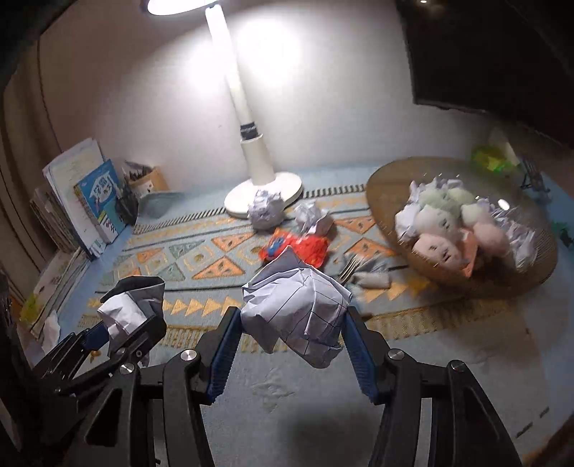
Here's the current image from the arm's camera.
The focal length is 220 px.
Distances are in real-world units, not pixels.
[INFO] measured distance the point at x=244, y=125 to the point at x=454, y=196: 35.8 cm
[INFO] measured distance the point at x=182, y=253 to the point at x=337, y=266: 25.6 cm
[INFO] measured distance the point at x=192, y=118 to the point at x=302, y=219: 36.6 cm
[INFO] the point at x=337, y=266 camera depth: 25.7 cm
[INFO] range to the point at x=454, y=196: 19.7 cm
